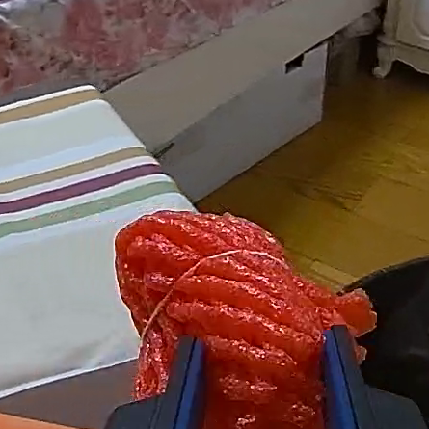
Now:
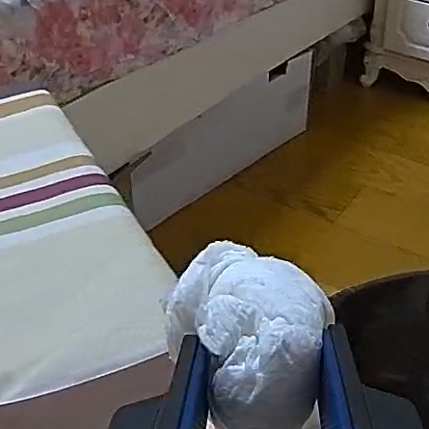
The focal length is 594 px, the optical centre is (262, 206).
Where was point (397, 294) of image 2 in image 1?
[425, 275]
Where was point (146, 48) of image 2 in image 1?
[168, 42]
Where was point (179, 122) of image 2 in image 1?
[200, 114]
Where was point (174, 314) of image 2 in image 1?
moved
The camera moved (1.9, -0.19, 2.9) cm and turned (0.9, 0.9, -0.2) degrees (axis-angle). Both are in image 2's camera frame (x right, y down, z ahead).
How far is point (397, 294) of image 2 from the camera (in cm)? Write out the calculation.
In image 1: (425, 275)
Lens distortion: too large to triangulate
Depth by eye ≈ 35.5 cm
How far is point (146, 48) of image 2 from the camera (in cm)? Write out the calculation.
In image 1: (168, 42)
Lens distortion: too large to triangulate
Depth by eye ≈ 97.0 cm
